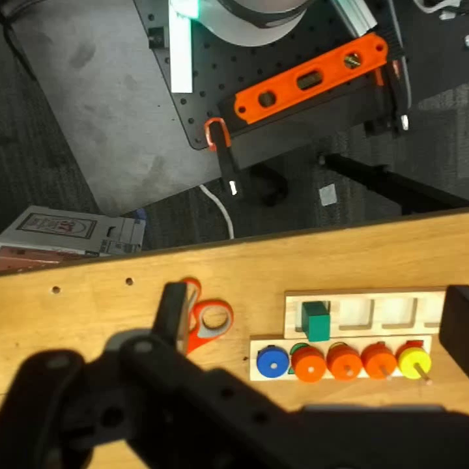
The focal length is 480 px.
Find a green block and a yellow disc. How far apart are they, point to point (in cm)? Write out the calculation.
Green block: at (313, 308), depth ≈ 53.3 cm
Yellow disc: at (415, 355), depth ≈ 54.1 cm
Difference across the image ≈ 12.9 cm
Depth difference = 54.1 − 53.3 = 0.8 cm
Straight-line distance = √(difference across the image² + depth difference²) = √(12.9² + 0.8²) = 12.9 cm
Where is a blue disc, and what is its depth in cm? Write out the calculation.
Position in the image: (273, 357)
Edge pixels: (256, 362), (288, 362)
Apparent size = 288 − 256 = 32 px
True size ≈ 3.7 cm
Depth = focal length × true size / apparent size = 480 × 3.7 / 32 = 55.5 cm
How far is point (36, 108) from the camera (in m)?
1.315
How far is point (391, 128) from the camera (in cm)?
65.2
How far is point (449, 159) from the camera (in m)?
1.401
